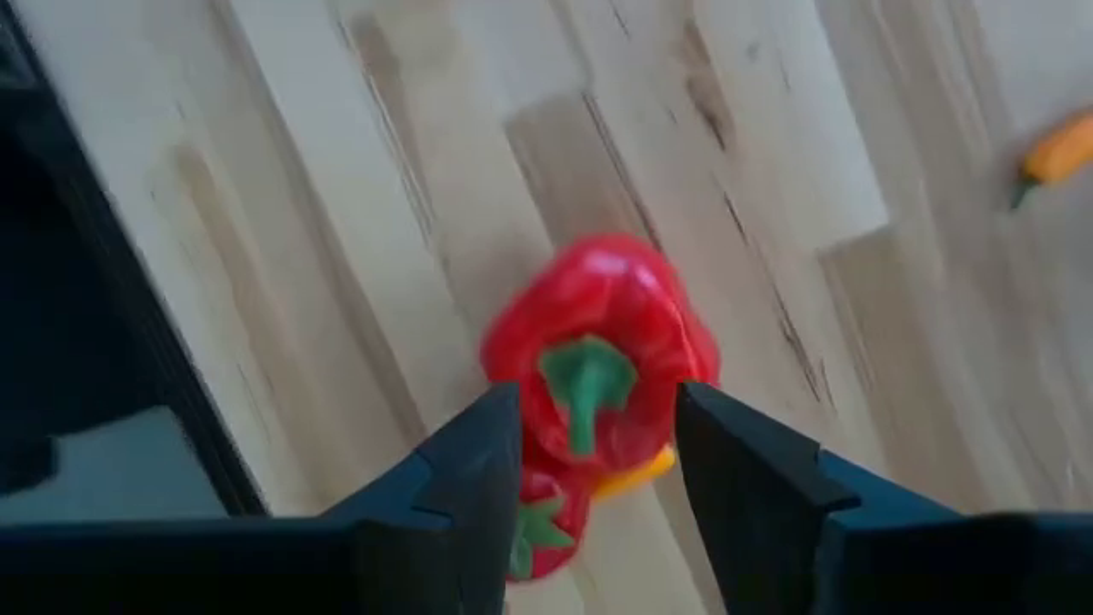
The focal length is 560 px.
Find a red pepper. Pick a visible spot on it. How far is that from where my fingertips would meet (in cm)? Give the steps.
Where the fingertips would meet: pixel (610, 404), depth ≈ 10.9 cm
Red pepper: pixel (598, 339), depth ≈ 16.8 cm
Ahead = object depth - fingertip depth = 16.8 - 10.9 = 5.9 cm
Right of the fingertips ≈ 0.2 cm
Down from the fingertips ≈ -1.0 cm
Straight-line distance = √(ahead² + right² + down²) = √(5.9² + 0.2² + (-1.0)²) = 6.0 cm
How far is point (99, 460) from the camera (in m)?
0.267
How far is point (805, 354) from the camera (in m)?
0.236
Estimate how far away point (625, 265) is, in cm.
16.5
